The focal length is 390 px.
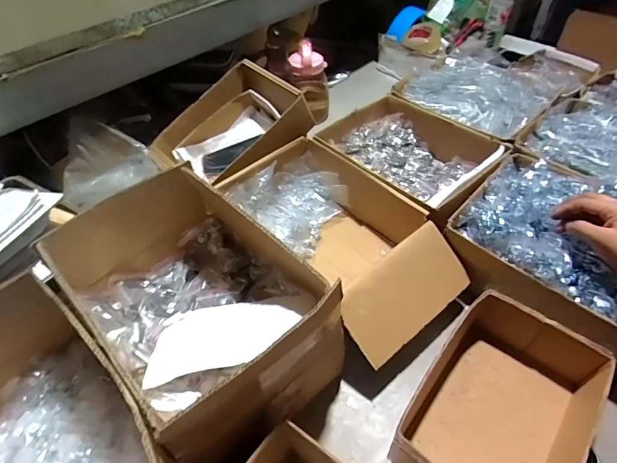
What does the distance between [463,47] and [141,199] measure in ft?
3.376

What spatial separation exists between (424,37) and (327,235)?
2.541 ft

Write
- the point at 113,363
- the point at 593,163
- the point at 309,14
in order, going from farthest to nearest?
1. the point at 309,14
2. the point at 593,163
3. the point at 113,363

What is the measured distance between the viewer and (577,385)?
524 millimetres

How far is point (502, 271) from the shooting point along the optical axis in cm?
58.8

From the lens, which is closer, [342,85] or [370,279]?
[370,279]

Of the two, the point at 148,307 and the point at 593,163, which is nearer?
the point at 148,307

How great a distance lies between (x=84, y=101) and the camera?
0.820 metres

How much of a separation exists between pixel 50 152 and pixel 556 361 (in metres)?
0.996

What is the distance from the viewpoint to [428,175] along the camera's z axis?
2.792 ft

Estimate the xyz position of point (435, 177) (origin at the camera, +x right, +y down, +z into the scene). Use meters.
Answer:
(0.274, -0.116, 0.842)

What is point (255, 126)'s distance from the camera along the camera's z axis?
0.895 metres

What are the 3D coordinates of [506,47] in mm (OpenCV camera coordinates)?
(677, -628, 1331)

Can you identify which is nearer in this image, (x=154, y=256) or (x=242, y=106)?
(x=154, y=256)

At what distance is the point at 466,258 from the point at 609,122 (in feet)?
1.561

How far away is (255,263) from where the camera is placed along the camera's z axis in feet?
2.016

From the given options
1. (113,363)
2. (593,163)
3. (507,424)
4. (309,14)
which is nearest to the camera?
(113,363)

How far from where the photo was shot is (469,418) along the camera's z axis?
518 mm

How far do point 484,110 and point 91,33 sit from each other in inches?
30.96

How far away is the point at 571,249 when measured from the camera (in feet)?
1.839

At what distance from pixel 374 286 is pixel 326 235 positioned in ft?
0.782

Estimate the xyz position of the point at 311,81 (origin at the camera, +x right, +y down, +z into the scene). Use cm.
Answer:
(0.9, -39.0, 101.2)

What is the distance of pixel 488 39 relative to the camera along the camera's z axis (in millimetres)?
1233
